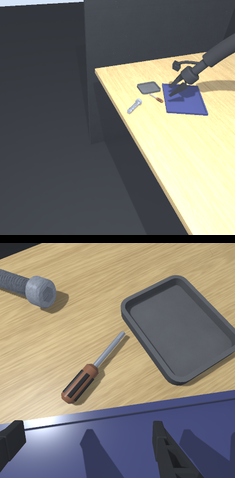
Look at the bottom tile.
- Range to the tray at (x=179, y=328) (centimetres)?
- 18.2 cm
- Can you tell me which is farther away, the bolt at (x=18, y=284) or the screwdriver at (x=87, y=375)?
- the bolt
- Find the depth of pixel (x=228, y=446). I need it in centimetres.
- 13.8 cm
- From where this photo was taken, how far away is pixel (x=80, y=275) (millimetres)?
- 226 mm
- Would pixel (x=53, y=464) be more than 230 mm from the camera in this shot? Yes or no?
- no
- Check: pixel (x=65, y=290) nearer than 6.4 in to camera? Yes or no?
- no
